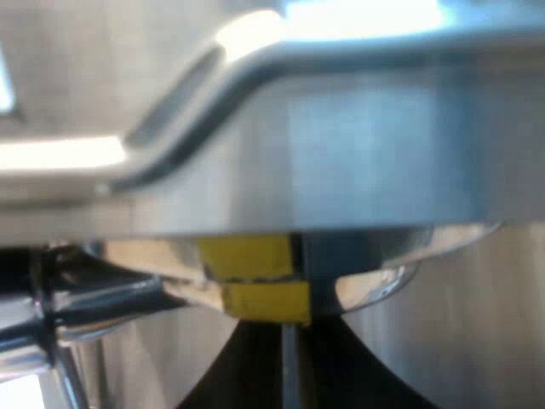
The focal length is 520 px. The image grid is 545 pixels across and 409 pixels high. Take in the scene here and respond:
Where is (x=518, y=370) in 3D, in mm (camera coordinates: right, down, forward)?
(88, 58, 195)

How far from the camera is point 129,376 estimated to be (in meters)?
0.202

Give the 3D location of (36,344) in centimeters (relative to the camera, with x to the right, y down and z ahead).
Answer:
(-8.3, 4.5, 17.9)

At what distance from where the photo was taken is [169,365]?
20.0cm

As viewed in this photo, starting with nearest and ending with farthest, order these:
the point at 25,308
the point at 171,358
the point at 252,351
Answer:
the point at 252,351 < the point at 25,308 < the point at 171,358

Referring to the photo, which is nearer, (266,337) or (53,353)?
(266,337)

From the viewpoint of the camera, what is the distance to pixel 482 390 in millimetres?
198

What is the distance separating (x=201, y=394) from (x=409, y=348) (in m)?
0.141

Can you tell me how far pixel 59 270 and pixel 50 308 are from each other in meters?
0.014

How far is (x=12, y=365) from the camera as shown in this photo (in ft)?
0.584

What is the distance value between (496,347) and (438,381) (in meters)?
0.025

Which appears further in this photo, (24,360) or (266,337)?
(24,360)

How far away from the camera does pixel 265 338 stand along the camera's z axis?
0.085 metres

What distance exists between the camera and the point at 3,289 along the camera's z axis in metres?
0.173

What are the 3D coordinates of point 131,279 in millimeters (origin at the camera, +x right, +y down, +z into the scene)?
(-52, 23, 181)

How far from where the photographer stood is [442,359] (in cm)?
19.5

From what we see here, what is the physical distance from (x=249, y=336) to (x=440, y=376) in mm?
136

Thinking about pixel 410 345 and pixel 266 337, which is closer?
pixel 266 337

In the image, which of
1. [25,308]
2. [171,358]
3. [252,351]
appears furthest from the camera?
[171,358]

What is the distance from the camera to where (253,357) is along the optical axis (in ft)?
0.260

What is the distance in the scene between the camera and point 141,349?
0.648ft

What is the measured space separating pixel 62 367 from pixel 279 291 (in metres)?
0.145
